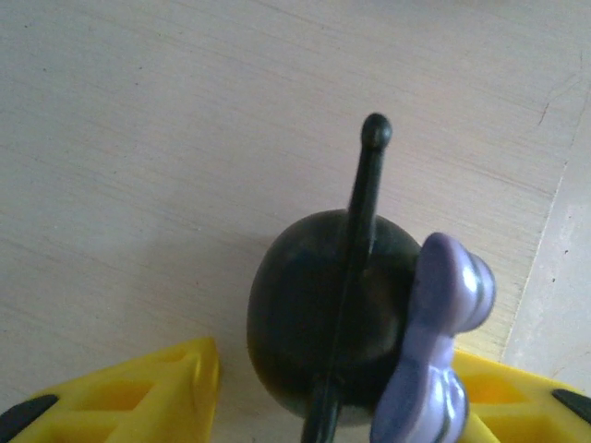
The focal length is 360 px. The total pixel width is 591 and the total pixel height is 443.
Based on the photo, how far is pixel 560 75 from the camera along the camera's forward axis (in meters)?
0.10

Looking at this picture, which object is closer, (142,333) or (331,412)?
(331,412)

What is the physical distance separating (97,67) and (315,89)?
0.06 meters

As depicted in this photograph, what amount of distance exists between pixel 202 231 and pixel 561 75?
106 millimetres

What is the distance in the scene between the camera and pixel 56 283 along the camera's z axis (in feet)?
0.31

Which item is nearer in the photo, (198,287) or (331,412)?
(331,412)

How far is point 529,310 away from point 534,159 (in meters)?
0.09

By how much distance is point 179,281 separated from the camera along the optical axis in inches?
3.75

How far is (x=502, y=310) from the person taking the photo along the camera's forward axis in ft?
0.31

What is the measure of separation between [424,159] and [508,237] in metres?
0.03

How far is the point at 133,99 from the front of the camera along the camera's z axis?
99 millimetres

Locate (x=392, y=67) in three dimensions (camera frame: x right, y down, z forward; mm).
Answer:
(26, -42, 99)

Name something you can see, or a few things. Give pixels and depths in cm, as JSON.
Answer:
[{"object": "purple bow", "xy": [428, 343], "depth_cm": 5.0}]

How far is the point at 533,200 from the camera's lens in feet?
0.32

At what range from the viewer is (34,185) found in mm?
98

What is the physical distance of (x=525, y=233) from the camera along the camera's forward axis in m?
0.10

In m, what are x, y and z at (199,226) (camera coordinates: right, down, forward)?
(-0.025, 0.001, 0.096)

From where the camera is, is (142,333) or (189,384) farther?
(142,333)
